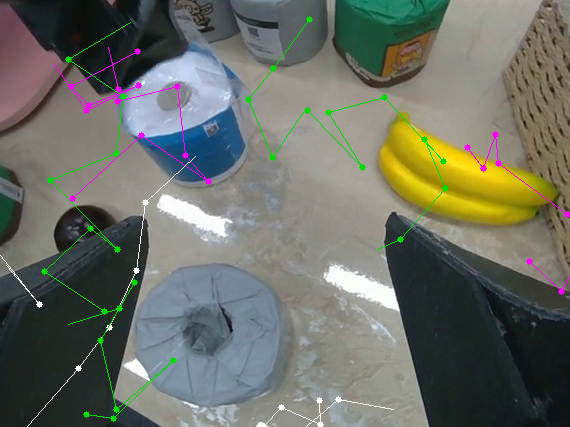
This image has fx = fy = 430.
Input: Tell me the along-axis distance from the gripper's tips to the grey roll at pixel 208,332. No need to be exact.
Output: Approximately 3 centimetres
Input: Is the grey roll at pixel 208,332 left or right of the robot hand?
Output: Left
